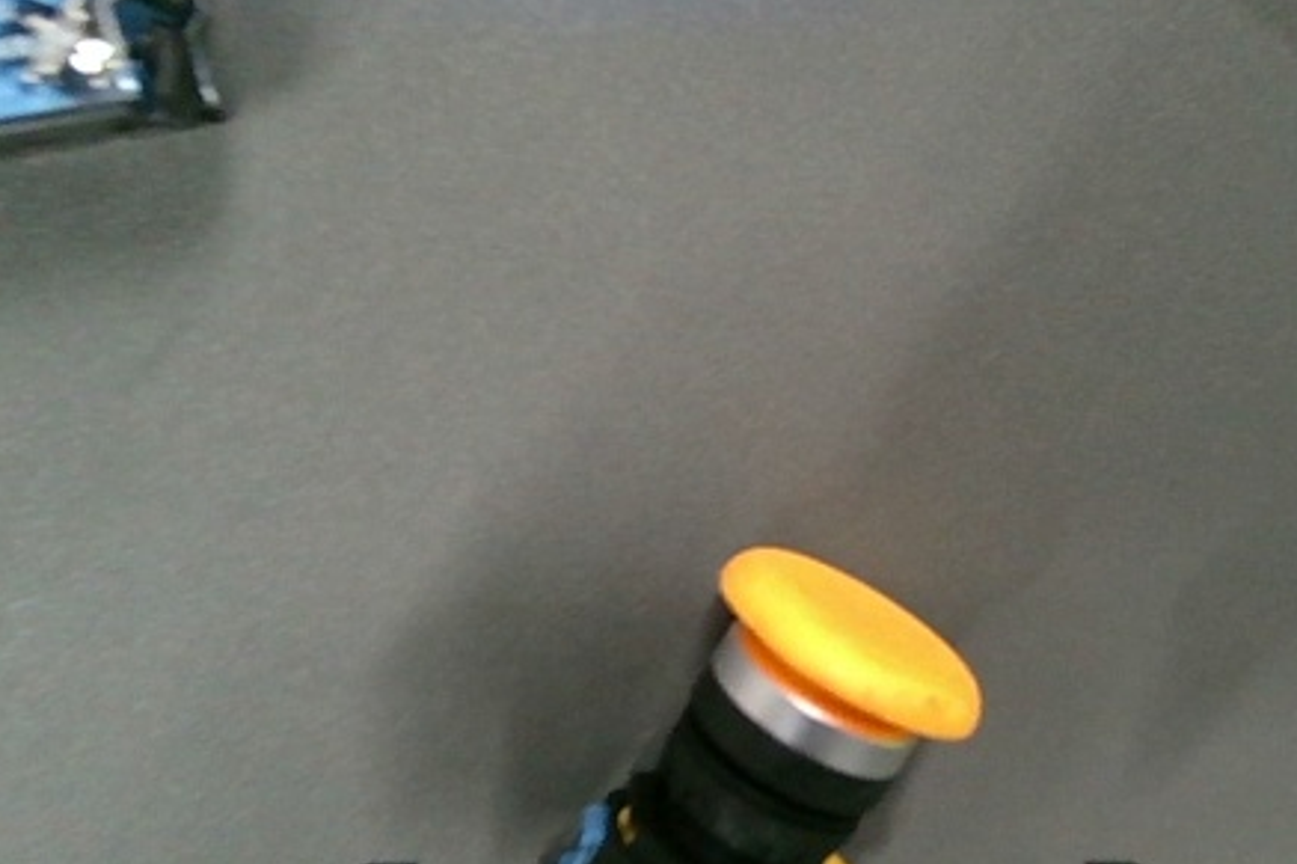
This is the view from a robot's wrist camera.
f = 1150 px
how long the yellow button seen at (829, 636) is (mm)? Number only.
38

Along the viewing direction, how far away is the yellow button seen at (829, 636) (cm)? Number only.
14

